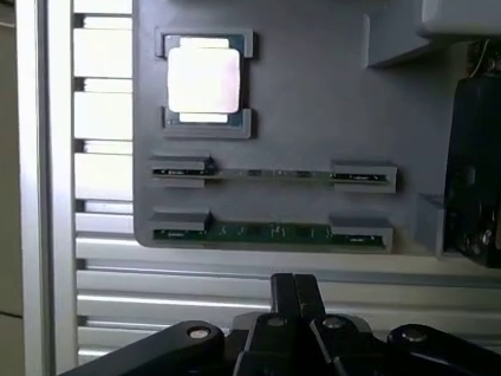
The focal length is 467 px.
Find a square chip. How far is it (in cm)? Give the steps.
Pixel: (205, 81)
Endpoints: (168, 80), (240, 80)
Apparent span = 240 − 168 = 72 px
True span ≈ 4.3 cm
Distance = focal length × true span / apparent span = 467 × 4.3 / 72 = 27.9 cm
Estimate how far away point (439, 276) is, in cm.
30.7
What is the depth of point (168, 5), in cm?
28.3
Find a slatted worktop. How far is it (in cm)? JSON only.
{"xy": [111, 279], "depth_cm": 31.4}
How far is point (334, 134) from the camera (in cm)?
28.8
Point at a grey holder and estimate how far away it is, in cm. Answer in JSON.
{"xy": [317, 107], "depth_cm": 28.6}
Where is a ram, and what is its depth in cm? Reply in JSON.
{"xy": [272, 231], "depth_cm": 28.6}
